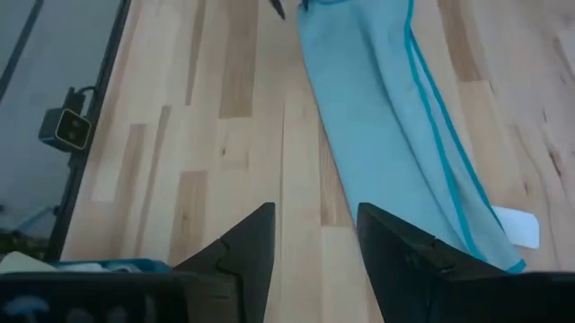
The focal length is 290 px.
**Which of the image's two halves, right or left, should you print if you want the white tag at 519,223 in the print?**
right

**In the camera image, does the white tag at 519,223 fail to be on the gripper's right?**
no

